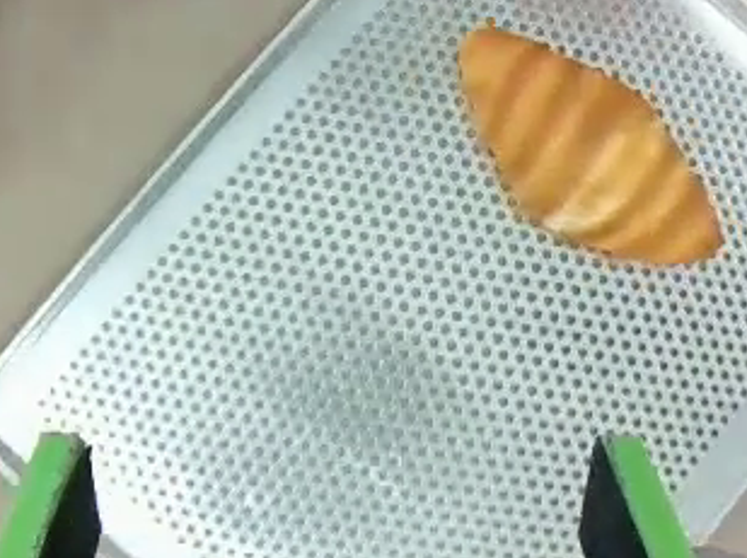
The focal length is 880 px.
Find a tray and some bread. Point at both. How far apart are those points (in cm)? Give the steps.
Tray: at (344, 380), depth ~ 39.1 cm
Bread: at (591, 163), depth ~ 35.6 cm
Gap in the image plane ~ 14.1 cm
Depth gap = 39.1 - 35.6 = 3.5 cm
Distance = sqrt(gap in the image plane**2 + depth gap**2) = sqrt(14.1**2 + 3.5**2) = 14.5 cm
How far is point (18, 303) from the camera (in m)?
0.40
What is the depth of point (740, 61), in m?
0.41
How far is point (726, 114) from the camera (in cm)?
40.6
